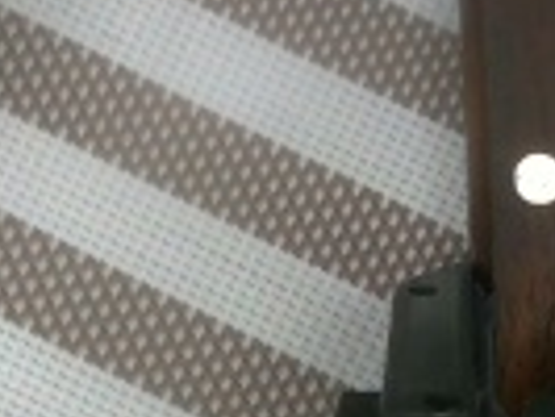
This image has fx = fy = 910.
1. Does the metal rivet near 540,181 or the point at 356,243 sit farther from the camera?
Looks like the point at 356,243.
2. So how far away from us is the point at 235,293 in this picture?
I'd estimate 0.112 m.
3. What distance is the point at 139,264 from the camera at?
It's roughly 0.114 m from the lens.
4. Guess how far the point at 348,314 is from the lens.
Its depth is about 0.110 m.
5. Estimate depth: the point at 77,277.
It's 0.115 m away.
